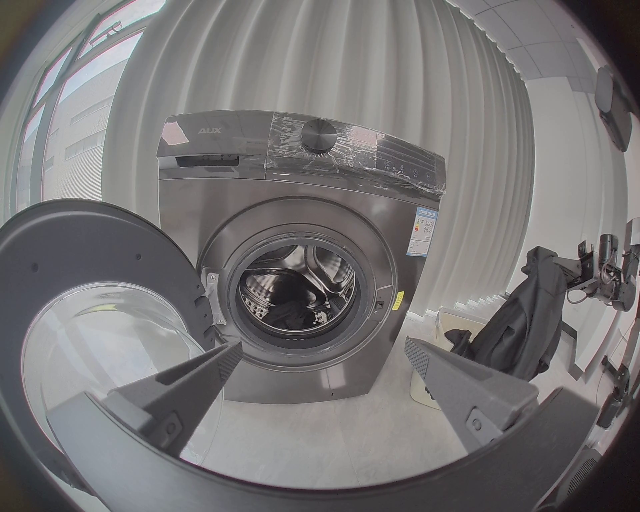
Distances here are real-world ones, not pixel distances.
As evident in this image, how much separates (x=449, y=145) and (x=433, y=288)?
0.884 m

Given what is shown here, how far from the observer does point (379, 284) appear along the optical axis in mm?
389

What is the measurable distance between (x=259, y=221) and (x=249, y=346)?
1.053 feet

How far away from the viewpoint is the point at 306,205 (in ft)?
0.988

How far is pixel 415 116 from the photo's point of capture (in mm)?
627

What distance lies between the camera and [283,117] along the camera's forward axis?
240 mm

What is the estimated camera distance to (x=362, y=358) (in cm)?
46.4

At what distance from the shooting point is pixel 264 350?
1.333 ft

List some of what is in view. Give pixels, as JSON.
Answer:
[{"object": "open door", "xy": [80, 267]}]

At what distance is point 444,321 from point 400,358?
310mm

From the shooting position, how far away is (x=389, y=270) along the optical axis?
1.233 feet

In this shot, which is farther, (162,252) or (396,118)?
(396,118)

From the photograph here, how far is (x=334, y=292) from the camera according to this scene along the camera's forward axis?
0.726 meters

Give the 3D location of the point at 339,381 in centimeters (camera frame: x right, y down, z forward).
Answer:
(6.5, 41.3, 49.0)

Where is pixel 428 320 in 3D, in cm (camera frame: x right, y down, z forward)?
(79.1, 47.4, 108.8)

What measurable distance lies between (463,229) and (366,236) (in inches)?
42.80

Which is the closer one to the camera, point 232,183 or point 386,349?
point 232,183

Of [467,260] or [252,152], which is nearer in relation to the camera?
[252,152]
